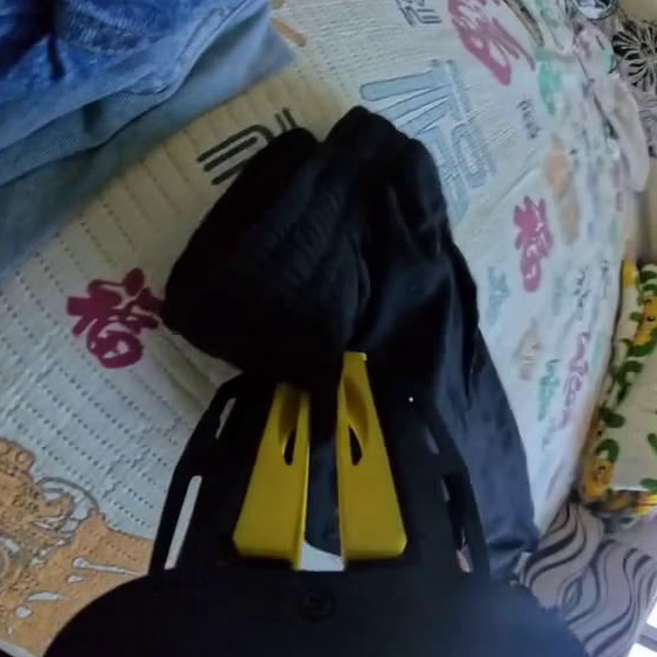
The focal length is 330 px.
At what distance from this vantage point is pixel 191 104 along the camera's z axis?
141 mm

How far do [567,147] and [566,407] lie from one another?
1.797ft

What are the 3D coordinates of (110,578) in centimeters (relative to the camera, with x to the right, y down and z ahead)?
(-15.6, 17.6, 15.9)

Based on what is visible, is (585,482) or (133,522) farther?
(585,482)

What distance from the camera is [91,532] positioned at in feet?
0.502

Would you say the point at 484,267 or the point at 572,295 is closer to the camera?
the point at 484,267

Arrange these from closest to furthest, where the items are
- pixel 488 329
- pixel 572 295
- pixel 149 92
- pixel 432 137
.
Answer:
pixel 149 92
pixel 432 137
pixel 488 329
pixel 572 295

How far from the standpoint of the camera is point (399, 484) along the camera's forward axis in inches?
2.83

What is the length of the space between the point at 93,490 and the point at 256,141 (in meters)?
0.234

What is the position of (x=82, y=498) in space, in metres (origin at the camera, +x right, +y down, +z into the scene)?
(-0.152, 0.103, 0.150)

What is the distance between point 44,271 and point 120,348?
0.194ft

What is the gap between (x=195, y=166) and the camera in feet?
0.530

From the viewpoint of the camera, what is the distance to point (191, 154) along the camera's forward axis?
0.159 meters

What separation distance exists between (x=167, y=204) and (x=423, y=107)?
0.235 m

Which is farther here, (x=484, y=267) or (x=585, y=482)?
(x=585, y=482)

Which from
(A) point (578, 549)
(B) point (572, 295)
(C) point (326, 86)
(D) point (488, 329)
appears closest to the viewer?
(C) point (326, 86)

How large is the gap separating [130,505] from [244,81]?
0.883 feet

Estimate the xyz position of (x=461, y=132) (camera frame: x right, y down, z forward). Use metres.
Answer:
(0.135, -0.200, 0.285)

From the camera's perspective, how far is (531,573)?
32.11 inches

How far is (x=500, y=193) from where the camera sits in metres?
0.334

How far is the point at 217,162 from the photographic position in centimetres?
16.7

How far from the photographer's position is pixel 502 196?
338 mm

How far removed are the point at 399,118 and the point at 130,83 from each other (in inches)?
8.24
